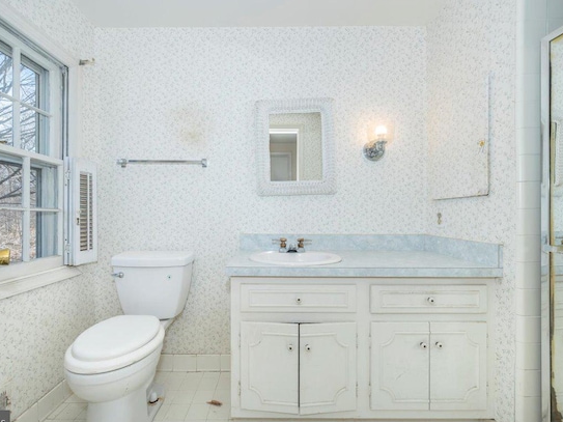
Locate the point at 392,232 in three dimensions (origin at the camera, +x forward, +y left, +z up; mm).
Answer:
(2075, -743, -148)

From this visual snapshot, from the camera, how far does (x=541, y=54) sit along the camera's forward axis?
1313 mm

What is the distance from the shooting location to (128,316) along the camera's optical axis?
1.60m

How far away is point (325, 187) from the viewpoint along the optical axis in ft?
6.64

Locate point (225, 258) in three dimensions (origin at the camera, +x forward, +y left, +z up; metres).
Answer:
(2.04, 0.38, -0.32)

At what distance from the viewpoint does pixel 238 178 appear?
205 centimetres

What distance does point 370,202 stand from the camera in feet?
6.80

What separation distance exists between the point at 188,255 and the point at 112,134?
99 cm

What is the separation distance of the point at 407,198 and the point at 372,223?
292mm

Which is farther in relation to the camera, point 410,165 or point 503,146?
point 410,165

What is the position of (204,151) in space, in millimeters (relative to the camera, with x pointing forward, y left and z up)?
(2051, 522, 400)

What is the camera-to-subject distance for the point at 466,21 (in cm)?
168

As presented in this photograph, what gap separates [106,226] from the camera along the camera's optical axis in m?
2.02

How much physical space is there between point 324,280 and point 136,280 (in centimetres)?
110

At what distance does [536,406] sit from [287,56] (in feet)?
7.46

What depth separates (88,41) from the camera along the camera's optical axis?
6.46 ft

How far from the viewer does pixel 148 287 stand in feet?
5.82

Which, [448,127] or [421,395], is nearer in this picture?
[421,395]

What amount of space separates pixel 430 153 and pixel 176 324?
205 centimetres

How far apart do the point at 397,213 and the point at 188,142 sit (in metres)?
1.49

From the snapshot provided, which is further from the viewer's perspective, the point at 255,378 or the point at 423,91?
the point at 423,91
